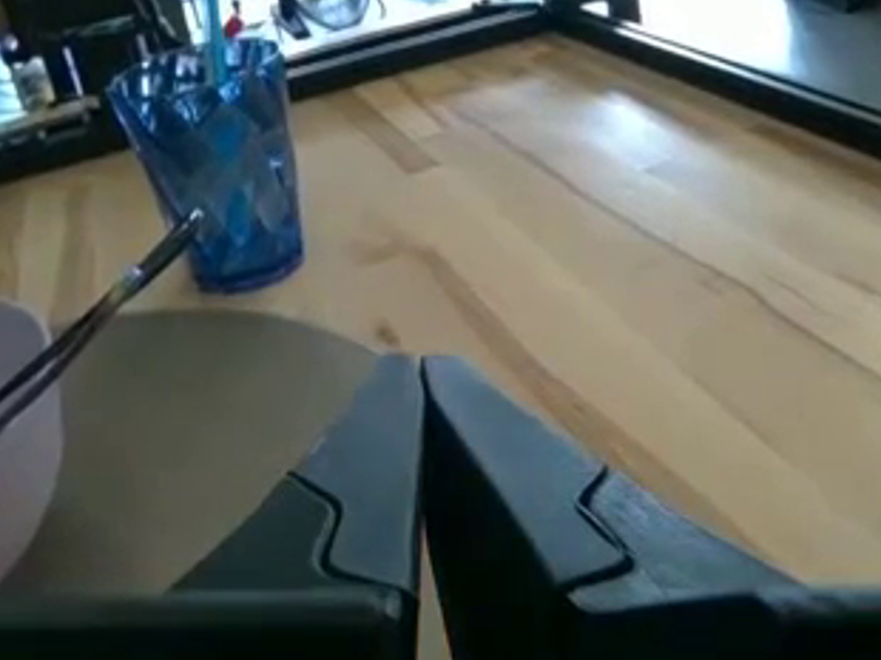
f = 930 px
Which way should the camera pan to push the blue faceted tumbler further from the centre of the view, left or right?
Right.
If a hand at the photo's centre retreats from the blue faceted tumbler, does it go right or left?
Right.
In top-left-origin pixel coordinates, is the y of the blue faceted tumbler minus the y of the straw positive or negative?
Positive.
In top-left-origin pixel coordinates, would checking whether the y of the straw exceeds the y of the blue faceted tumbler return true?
No.
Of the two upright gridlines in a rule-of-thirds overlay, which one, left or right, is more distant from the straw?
Right.
